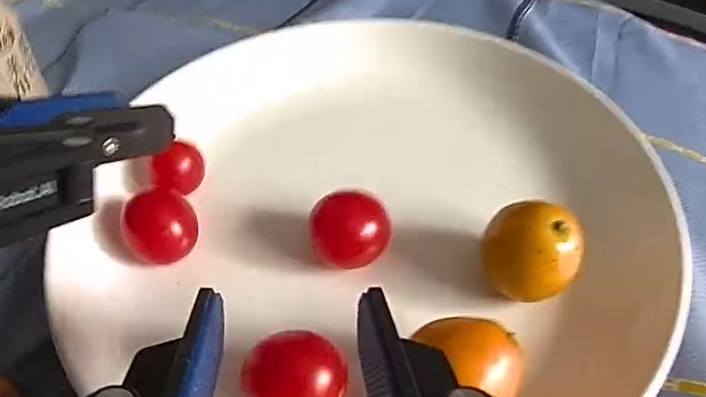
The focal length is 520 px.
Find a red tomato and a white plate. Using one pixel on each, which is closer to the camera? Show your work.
Red tomato: pixel (293, 377), depth: about 14.0 cm
White plate: pixel (448, 121), depth: about 25.6 cm
Comparison: 14.0 < 25.6
Answer: red tomato
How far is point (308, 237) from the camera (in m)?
0.216
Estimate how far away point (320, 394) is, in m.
0.139
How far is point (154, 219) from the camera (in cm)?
19.8
